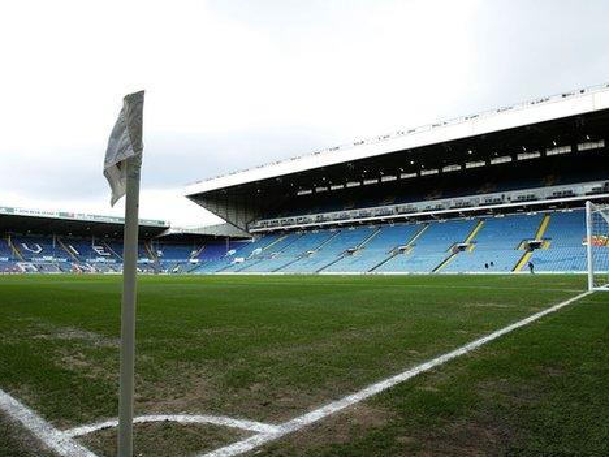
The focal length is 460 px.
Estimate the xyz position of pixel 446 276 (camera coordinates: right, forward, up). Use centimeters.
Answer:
(1027, 3377, -349)

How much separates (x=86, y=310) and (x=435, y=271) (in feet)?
116

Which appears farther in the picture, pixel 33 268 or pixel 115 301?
pixel 33 268

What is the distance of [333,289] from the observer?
20649mm

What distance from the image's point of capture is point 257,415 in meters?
3.85

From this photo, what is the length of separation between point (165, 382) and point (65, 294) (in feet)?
48.5

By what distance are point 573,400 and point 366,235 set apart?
53.7 meters

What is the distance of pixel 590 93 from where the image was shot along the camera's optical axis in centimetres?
3451

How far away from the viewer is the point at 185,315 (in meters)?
10.9

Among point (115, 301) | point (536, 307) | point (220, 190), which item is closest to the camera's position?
point (536, 307)

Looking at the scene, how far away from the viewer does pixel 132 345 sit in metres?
2.40

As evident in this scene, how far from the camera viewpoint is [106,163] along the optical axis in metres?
2.58

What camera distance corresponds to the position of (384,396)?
174 inches

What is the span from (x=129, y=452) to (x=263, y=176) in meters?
55.2

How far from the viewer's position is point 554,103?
117 feet

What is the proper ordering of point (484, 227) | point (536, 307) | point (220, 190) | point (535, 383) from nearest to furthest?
1. point (535, 383)
2. point (536, 307)
3. point (484, 227)
4. point (220, 190)

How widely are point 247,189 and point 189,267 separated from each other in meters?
16.2

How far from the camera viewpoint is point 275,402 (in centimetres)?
423

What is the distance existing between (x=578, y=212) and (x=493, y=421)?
4852cm

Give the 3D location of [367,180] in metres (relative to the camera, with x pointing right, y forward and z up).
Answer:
(8.55, 63.22, 6.58)

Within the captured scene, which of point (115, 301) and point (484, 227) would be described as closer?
point (115, 301)

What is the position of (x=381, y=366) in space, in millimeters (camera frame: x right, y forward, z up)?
(939, 5662, -1689)

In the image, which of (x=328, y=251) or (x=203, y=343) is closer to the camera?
(x=203, y=343)
